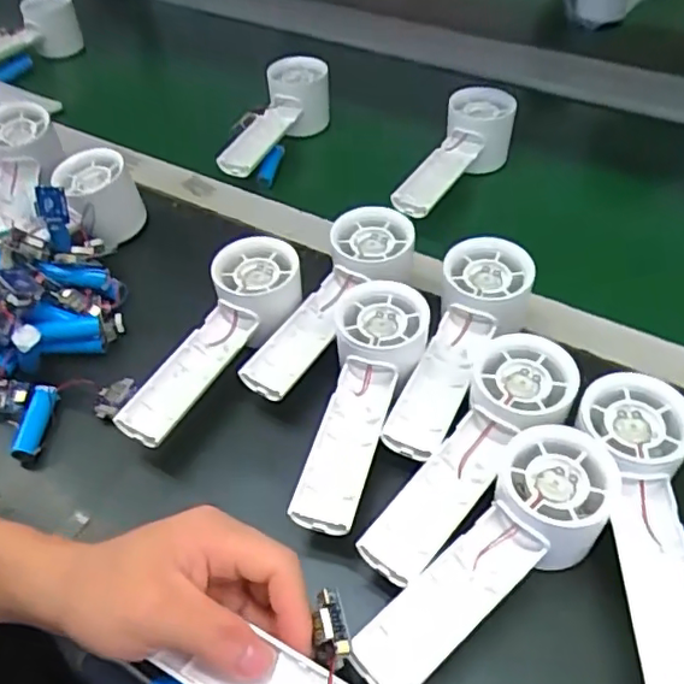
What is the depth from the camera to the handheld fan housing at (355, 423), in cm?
40.0
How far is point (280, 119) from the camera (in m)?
0.604
